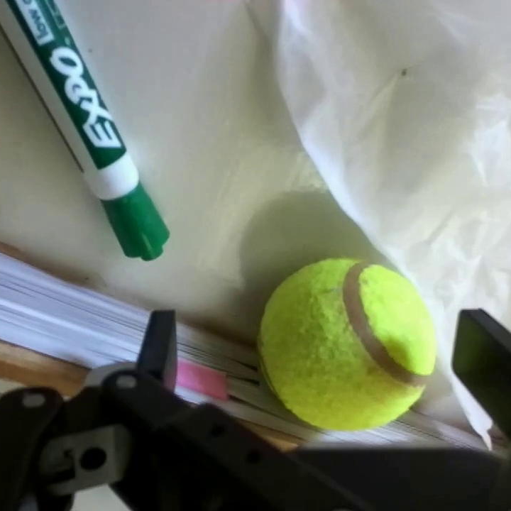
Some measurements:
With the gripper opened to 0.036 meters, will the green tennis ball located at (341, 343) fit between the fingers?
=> no
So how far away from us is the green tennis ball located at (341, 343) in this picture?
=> 0.168 meters
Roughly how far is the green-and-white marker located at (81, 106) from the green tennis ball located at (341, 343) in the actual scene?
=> 0.109 meters
